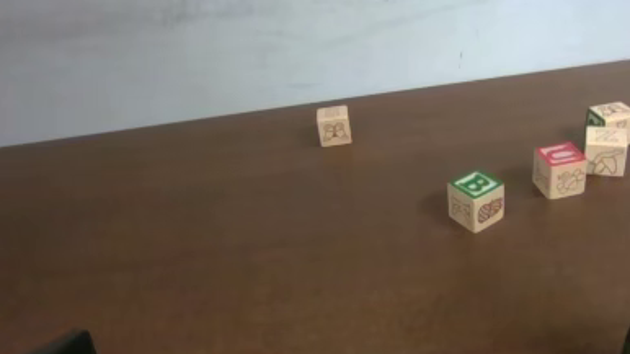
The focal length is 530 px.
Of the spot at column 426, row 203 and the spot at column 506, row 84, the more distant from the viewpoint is the spot at column 506, row 84.
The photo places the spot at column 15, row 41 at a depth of 59.9 cm.
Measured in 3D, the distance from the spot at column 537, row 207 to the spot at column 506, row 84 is 24.6 cm.
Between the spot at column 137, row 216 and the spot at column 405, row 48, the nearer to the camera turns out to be the spot at column 137, row 216.
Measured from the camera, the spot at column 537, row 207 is 39.0 cm away.
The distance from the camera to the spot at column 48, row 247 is 45.9 cm.
